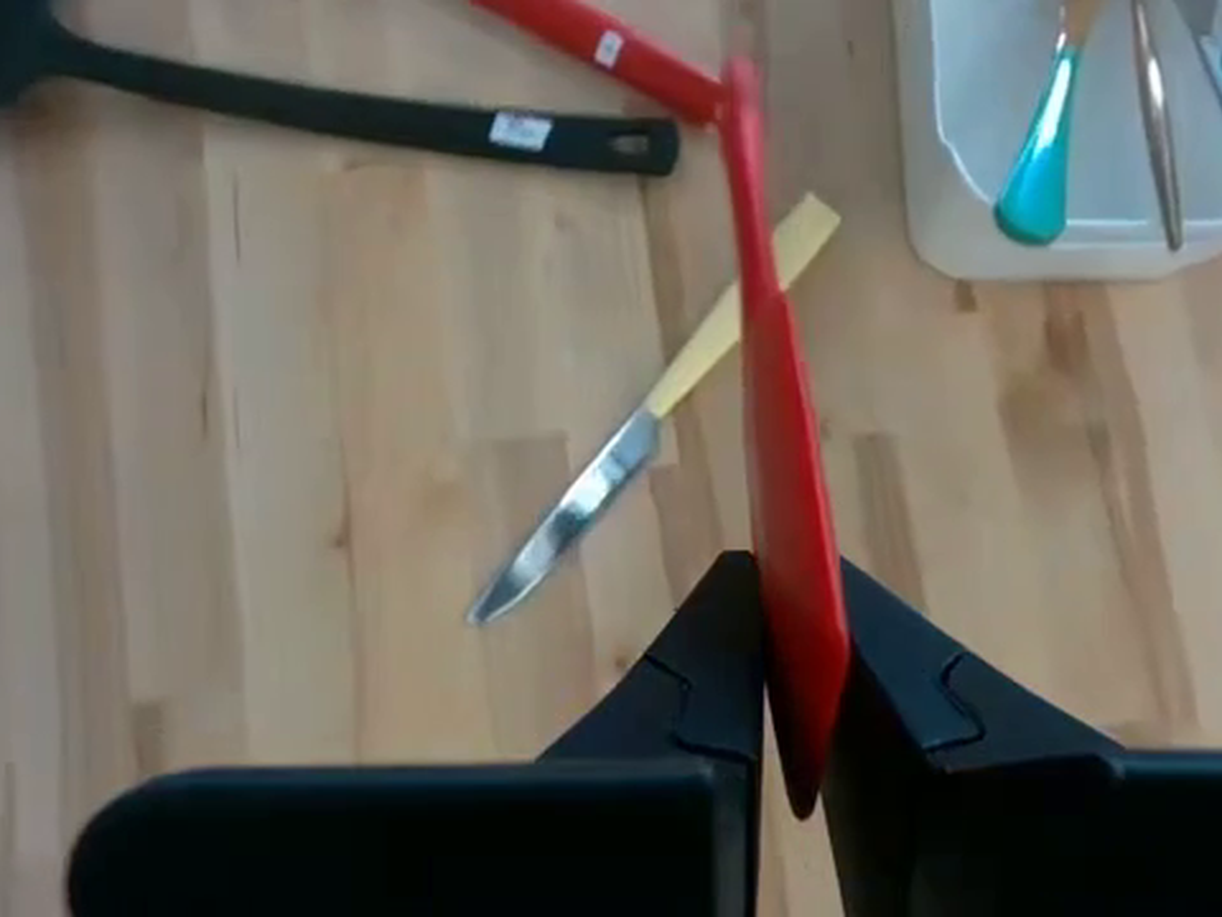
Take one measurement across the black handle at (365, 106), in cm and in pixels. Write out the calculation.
Physical span ≈ 24.9 cm
Endpoints: (52, 59), (676, 154)
Span in the image = √((676 - 52)² + (154 - 59)²) = 631 px
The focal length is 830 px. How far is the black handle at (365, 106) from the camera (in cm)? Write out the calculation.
Distance = focal length · physical span / span in the image = 830 · 24.9 / 631 = 32.8 cm
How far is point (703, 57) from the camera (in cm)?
35.4
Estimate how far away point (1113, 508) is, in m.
0.335
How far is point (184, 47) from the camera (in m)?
0.345
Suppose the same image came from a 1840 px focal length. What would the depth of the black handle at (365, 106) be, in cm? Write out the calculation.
Distance = focal length · physical span / span in the image = 1840 · 24.9 / 631 = 72.6 cm
